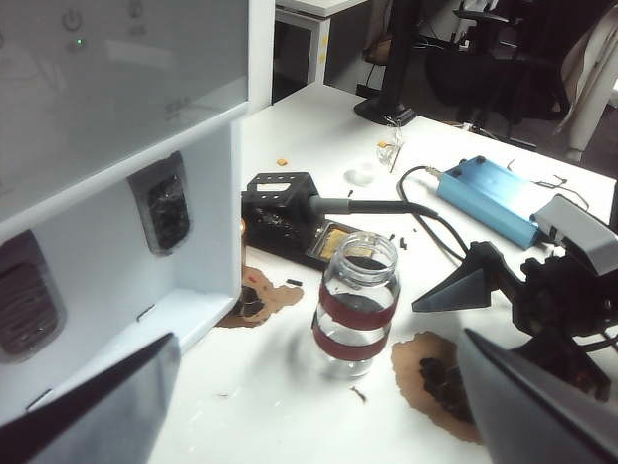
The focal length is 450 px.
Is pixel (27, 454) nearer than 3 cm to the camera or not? No.
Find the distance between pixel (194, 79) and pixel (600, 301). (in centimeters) Around 31.6 cm.
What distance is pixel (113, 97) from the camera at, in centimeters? Around 22.2 cm.
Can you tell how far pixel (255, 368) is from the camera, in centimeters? Around 40.2 cm.
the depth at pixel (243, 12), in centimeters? Around 27.6 cm.
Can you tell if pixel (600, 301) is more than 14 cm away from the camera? Yes.
